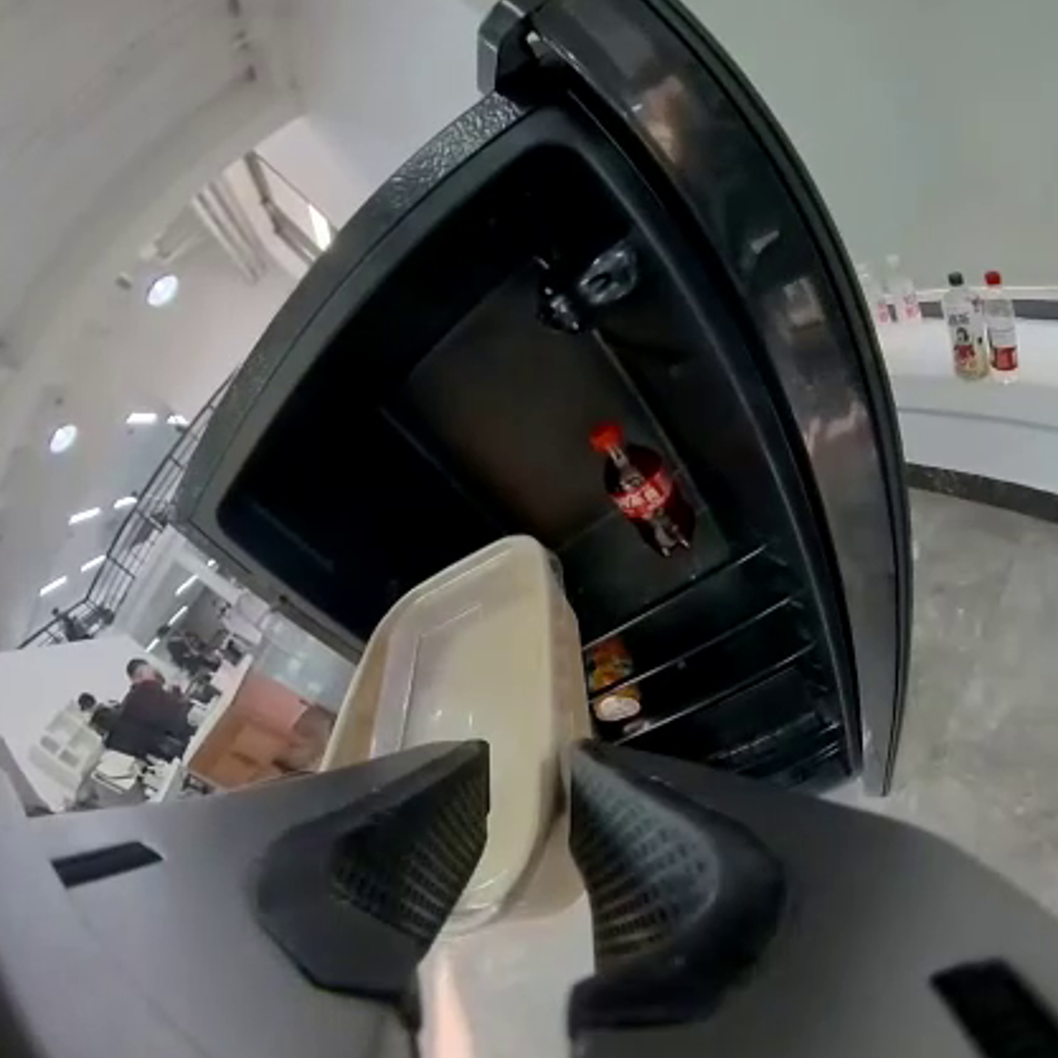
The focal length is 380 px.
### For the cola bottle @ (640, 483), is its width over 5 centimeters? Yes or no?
yes

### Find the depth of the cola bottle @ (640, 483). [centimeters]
37.7 centimeters

